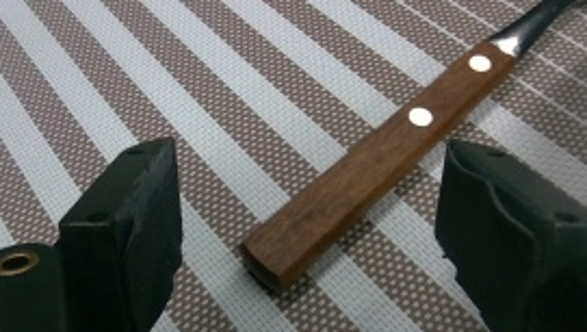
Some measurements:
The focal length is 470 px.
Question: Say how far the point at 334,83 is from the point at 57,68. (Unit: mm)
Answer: Roughly 96 mm in a straight line.

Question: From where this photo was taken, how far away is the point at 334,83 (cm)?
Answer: Somewhere near 15 cm.

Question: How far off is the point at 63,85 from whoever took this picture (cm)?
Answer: The point at 63,85 sits about 16 cm away.

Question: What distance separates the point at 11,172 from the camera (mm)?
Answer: The camera is 140 mm from the point at 11,172.

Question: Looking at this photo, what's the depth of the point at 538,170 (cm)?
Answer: About 13 cm.

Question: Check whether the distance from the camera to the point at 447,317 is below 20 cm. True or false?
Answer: true

